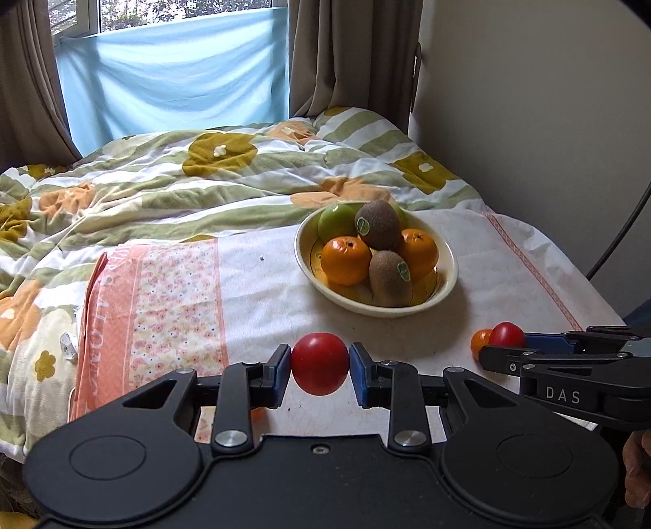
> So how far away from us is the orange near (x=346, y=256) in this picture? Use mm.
323 mm
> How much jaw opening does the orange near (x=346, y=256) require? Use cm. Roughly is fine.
5 cm
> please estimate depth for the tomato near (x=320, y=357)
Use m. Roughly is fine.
0.14 m
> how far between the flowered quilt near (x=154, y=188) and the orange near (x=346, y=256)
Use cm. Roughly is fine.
79 cm
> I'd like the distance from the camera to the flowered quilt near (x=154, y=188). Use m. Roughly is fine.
0.82 m
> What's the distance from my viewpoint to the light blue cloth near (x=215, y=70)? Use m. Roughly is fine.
1.14 m
